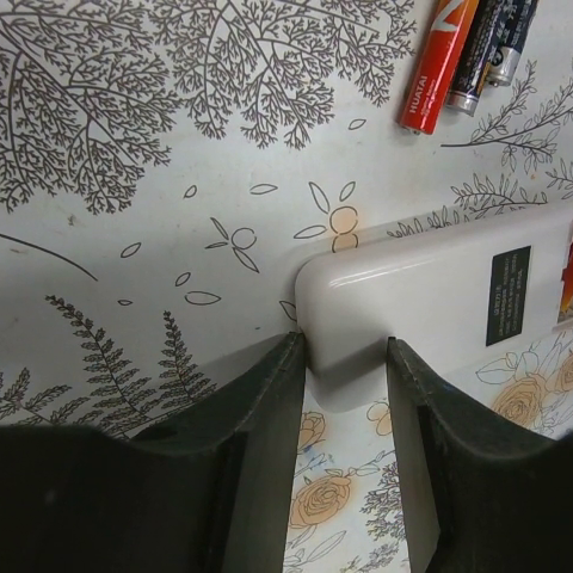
Looking down the gripper's axis, the fingertips are behind the red-orange battery at (453, 18) by 5.5 cm.
The red-orange battery at (453, 18) lies to the gripper's right.
